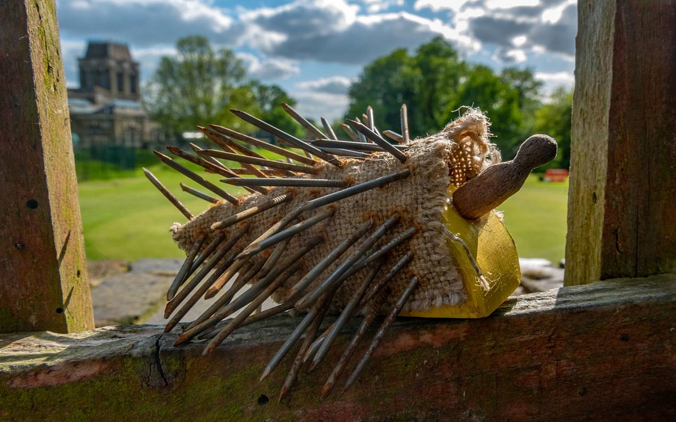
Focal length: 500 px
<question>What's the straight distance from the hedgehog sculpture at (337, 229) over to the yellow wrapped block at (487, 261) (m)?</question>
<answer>roughly 0.076m</answer>
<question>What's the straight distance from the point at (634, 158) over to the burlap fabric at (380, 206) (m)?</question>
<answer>roughly 0.150m</answer>
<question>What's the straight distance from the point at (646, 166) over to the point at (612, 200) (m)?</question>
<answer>roughly 0.026m</answer>
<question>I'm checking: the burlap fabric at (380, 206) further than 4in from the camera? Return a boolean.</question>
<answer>true</answer>
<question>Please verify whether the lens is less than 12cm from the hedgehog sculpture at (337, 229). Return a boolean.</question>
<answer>false</answer>
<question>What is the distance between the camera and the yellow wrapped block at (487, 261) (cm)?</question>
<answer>roughly 24.6cm</answer>
